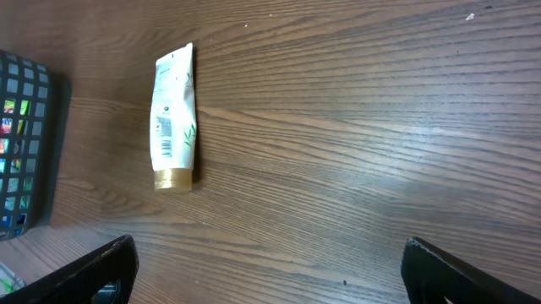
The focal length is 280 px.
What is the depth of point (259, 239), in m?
0.340
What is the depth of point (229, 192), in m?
0.366
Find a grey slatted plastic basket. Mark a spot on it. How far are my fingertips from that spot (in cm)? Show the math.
Where the fingertips would meet: at (267, 251), depth: about 9.5 cm
Grey slatted plastic basket: at (35, 89), depth: about 50.4 cm
Forward = object depth - fingertip depth = 50.4 - 9.5 = 40.9 cm
Right of the fingertips: about -43.2 cm
Down from the fingertips: about -14.9 cm
Total distance = sqrt(forward^2 + right^2 + down^2) = sqrt(40.9^2 + (-43.2)^2 + (-14.9)^2) = 61.3 cm
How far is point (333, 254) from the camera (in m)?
0.297
